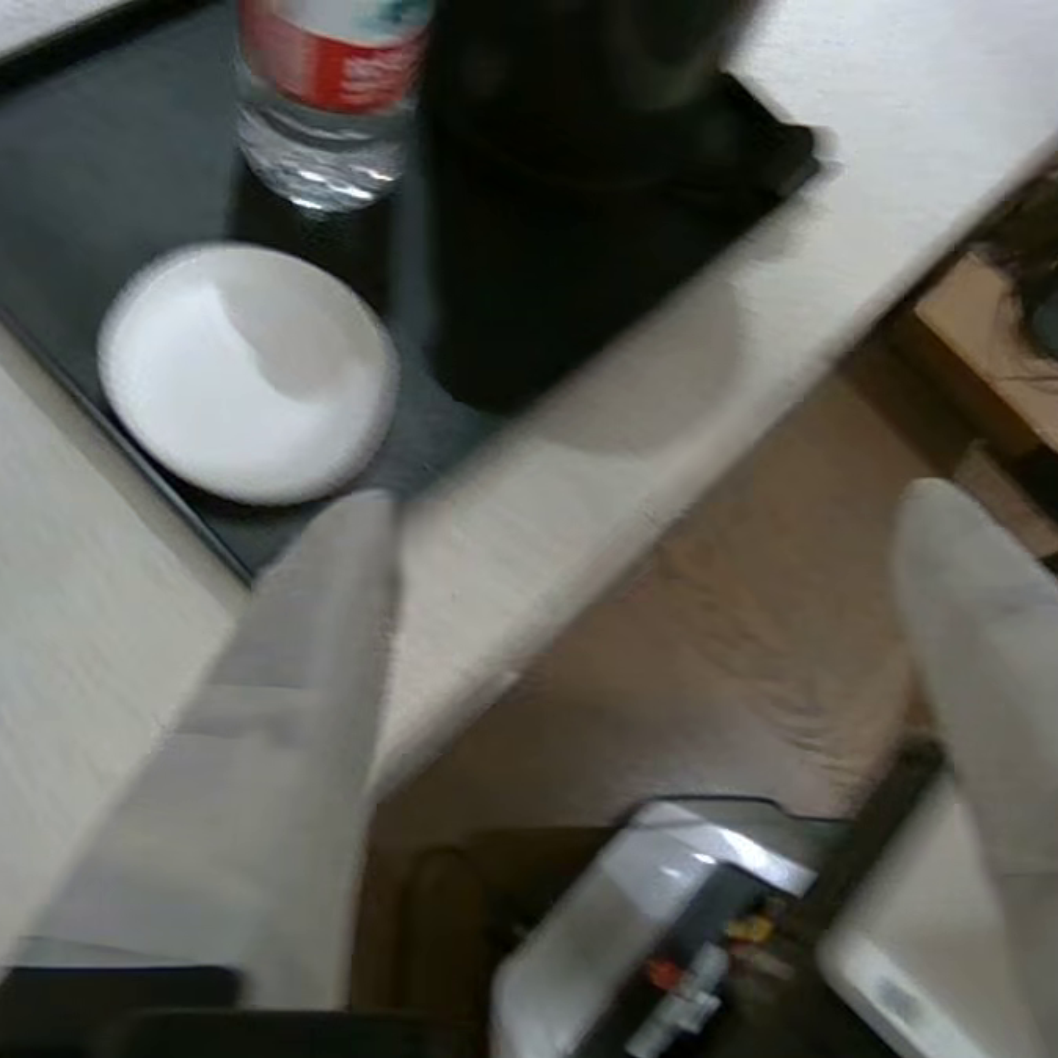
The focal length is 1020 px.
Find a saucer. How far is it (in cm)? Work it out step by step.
Location: (248, 371)
Edge pixels: (114, 302), (380, 443)
Size in the image = √((380 − 114)² + (443 − 302)²) = 301 px
Physical size ≈ 11.5 cm
Distance = focal length × physical size / size in the image = 1020 × 11.5 / 301 = 39.0 cm
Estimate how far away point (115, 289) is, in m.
0.404
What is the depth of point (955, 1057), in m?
0.369
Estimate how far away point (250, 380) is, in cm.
40.6
